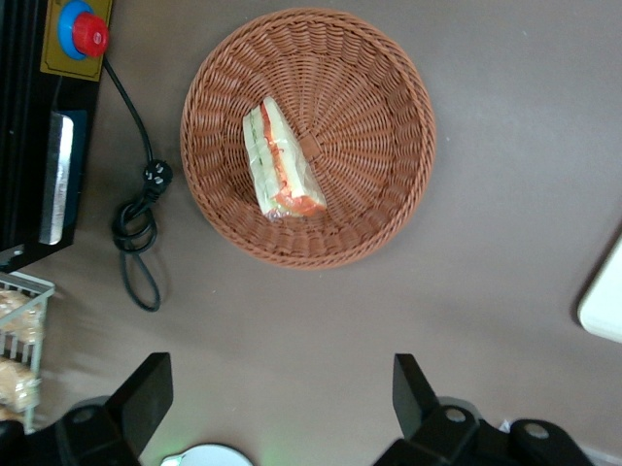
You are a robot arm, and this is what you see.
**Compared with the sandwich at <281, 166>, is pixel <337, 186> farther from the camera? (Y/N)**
Y

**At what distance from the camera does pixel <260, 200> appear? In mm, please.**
387 millimeters

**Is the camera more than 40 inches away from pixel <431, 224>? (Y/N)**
N

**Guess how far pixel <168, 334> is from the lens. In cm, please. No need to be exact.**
58 centimeters

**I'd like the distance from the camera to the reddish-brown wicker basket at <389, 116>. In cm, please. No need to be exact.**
46 centimeters

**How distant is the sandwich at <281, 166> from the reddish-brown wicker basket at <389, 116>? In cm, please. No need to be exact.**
16 centimeters

